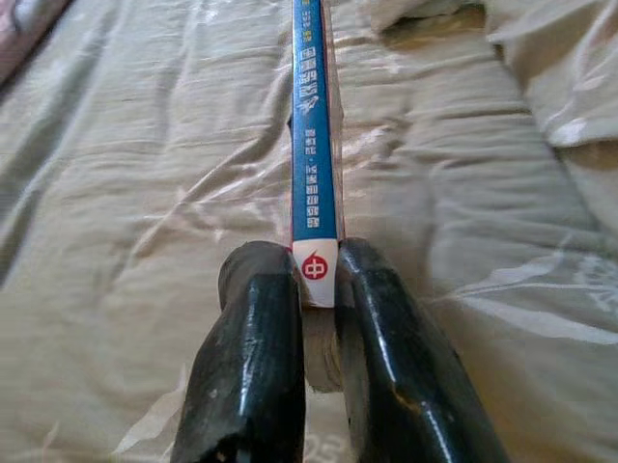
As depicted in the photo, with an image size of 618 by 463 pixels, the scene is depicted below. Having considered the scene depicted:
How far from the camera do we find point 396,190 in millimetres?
336

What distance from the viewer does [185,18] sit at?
578mm

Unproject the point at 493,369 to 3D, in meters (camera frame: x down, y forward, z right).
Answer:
(0.090, 0.242, 0.121)

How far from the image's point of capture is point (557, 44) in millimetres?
298

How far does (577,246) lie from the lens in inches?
10.55

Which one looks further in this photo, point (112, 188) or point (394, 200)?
point (112, 188)

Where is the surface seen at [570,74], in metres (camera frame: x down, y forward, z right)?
(-0.116, 0.284, 0.201)

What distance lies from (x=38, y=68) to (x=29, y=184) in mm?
254

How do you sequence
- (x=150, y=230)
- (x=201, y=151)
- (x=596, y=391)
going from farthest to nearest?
(x=201, y=151)
(x=150, y=230)
(x=596, y=391)

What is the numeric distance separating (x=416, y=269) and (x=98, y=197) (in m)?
0.338

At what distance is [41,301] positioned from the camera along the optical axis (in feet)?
1.168

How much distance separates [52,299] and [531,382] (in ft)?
1.282

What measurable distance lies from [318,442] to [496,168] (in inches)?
9.98

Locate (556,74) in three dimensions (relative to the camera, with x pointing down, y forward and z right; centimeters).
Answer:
(-12.1, 29.9, 20.1)

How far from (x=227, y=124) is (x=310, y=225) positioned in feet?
1.198

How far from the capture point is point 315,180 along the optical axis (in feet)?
0.351

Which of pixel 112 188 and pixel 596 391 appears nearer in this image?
pixel 596 391

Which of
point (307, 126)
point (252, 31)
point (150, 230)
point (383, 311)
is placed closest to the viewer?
point (383, 311)

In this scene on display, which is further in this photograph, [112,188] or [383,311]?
[112,188]

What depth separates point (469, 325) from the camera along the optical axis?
26.0 centimetres

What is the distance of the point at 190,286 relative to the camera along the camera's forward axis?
12.90 inches

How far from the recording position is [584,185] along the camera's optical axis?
0.869 ft

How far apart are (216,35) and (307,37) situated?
1.514ft
